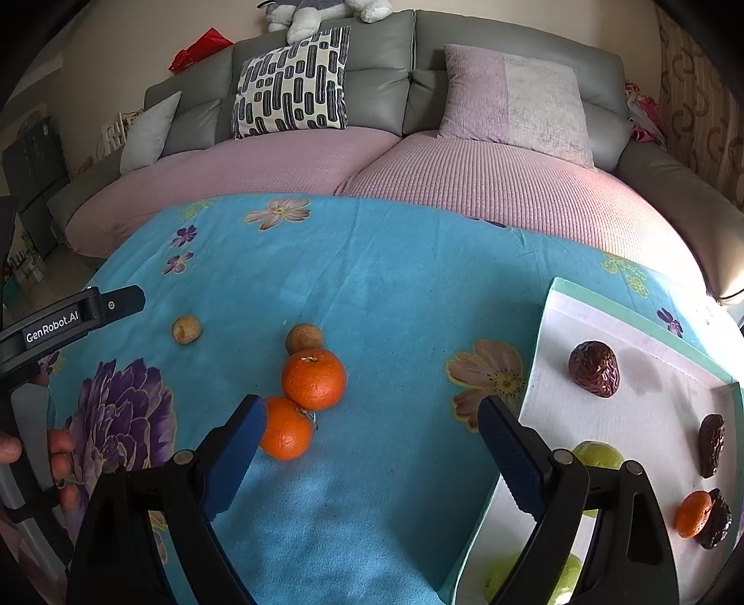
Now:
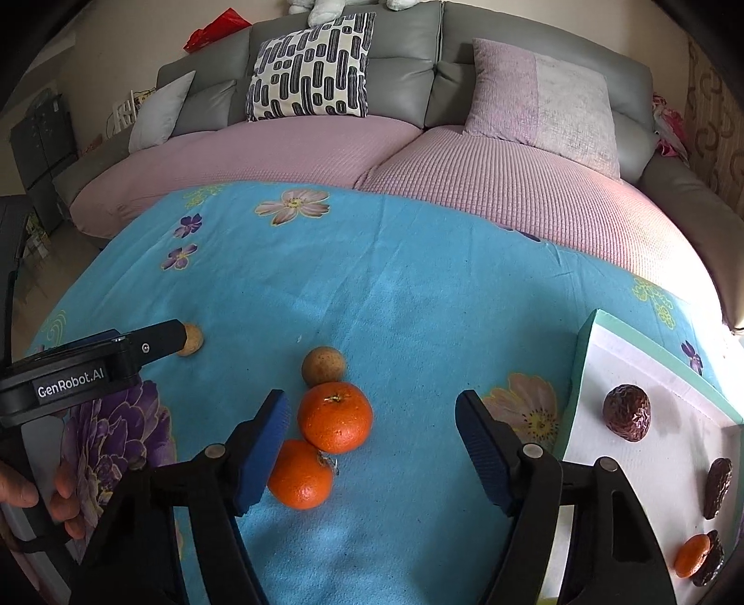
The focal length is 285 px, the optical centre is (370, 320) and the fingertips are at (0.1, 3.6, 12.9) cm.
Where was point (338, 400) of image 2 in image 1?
[314, 360]
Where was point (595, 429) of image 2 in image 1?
[564, 386]
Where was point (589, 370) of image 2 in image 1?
[550, 332]
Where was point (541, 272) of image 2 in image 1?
[505, 253]
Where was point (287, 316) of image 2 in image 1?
[273, 304]
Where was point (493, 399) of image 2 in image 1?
[458, 362]
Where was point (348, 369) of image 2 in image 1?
[326, 343]
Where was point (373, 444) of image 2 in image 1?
[348, 403]
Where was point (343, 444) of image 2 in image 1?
[319, 398]
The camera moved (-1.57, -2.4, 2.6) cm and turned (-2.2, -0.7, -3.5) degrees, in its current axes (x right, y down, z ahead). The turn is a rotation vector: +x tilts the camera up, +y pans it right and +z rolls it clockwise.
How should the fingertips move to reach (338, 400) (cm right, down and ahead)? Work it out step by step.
Match in image 1: (314, 360)
Lens distortion: small
Without the rotation = (314, 360) rotated by (2.2, 0.7, 3.5) degrees = (316, 345)
Parallax in y = 345 - 400 = -55 px
Pixels from centre = 345 - 320 = 25 px
Depth = (focal length · move down - pixels from centre · move ahead) / parallax = (285 · (-2.4) - 25 · 2.6) / (-55) = (-684 - 65) / (-55) = -749 / (-55) = 13.6 cm
Right of the camera = (x - centre x) · depth / focal length = (338 - 370) · 13.6 / 285 = -1.5 cm
Down from the camera = (y - centre y) · depth / focal length = (400 - 320) · 13.6 / 285 = 3.8 cm
Offset = (right, down, depth) - fingertips = (-1.5, 3.8, 13.6) - (0.1, 3.6, 12.9) = (-1.6, 0.2, 0.7) cm
Would closing now pinch that exact spot? maybe
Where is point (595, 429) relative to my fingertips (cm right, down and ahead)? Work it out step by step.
Match in image 1: (564, 386)
Lens distortion: too large to triangulate
Estimated depth ≈ 13.4 cm
Right of the camera ≈ 14.9 cm
Down from the camera ≈ 7.2 cm
Offset = (right, down, depth) - fingertips = (14.9, 7.2, 13.4) - (0.1, 3.6, 12.9) = (14.8, 3.6, 0.5) cm
Would closing now pinch that exact spot? no
